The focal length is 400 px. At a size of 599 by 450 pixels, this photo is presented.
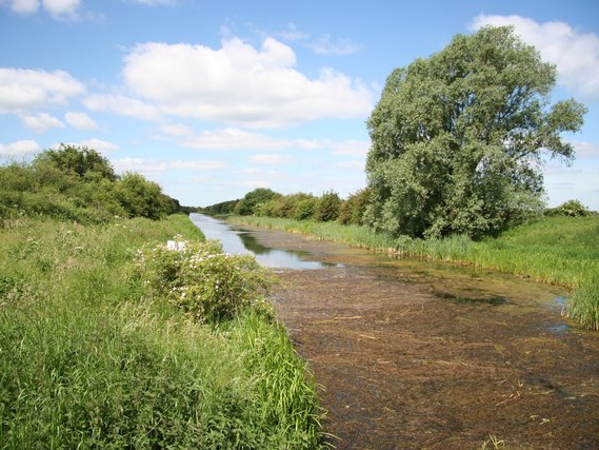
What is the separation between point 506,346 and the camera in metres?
8.29

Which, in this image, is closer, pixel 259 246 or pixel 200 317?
pixel 200 317

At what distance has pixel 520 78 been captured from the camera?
21.7m

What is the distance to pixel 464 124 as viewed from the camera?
865 inches

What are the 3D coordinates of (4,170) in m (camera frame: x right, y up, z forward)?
(-15.32, 2.84, 20.55)

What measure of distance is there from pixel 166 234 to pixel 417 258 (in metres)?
13.4

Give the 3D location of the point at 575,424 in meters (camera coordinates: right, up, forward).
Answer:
(3.59, -2.59, 5.35)

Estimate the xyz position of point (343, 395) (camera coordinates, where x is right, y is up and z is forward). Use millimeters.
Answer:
(639, -2473, 5867)

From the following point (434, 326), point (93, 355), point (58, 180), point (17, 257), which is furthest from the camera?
point (58, 180)

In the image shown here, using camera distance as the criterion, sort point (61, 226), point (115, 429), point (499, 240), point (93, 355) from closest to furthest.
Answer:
point (115, 429), point (93, 355), point (61, 226), point (499, 240)

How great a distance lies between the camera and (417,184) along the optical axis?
21.7 meters

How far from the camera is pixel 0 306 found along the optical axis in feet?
16.0

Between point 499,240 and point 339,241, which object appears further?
point 339,241

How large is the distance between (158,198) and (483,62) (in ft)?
87.6

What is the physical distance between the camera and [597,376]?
6882 mm

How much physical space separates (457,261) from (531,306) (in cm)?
900

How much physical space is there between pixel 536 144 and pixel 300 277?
16.5 m

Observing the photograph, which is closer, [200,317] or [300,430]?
[300,430]

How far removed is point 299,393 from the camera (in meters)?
4.66

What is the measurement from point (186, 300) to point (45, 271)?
11.0ft

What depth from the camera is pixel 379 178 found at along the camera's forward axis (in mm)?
24786

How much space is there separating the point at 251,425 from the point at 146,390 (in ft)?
3.25

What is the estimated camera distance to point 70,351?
12.2 feet
